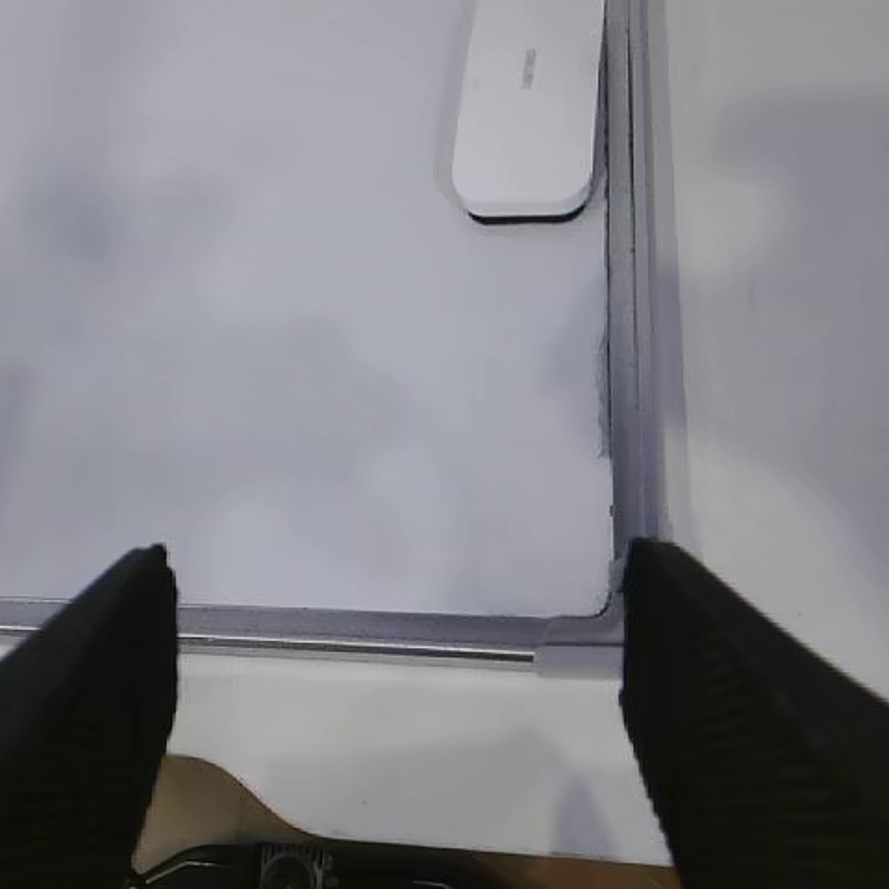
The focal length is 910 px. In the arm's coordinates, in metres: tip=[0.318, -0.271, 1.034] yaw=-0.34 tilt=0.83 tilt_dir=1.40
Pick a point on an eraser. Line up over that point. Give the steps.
Eraser: at (530, 106)
Going straight down, the gripper lands at: (499, 714)
Gap right in the picture ≈ 0.028 m
Gap up in the picture ≈ 0.253 m
Picture right, in the arm's axes = (cos(yaw), sin(yaw)) = (cos(-0.34), sin(-0.34)) = (0.943, -0.333)
Picture up, in the arm's axes = (-sin(yaw), cos(yaw)) = (0.333, 0.943)
Move = gap right · picture right + gap up · picture up = 0.028 · (0.943, -0.333) + 0.253 · (0.333, 0.943) = (0.111, 0.229) m
Target = tip + move = (0.318, -0.271) + (0.111, 0.229) = (0.429, -0.042) m
Distance to move = √(0.111² + 0.229²) = 0.254 m
Lined up before moving (within 0.02 m)? 0.254 ≥ 0.02, so no
